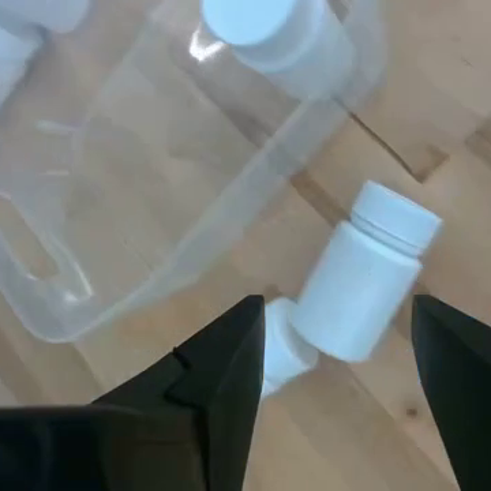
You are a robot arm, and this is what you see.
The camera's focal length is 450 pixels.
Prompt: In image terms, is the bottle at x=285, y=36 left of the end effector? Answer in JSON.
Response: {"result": true}

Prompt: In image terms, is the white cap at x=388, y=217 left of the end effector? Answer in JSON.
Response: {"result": false}

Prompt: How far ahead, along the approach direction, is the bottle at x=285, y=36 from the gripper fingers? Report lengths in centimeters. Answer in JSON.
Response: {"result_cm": 7}

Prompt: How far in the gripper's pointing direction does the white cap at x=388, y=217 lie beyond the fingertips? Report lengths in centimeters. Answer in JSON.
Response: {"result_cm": 7}

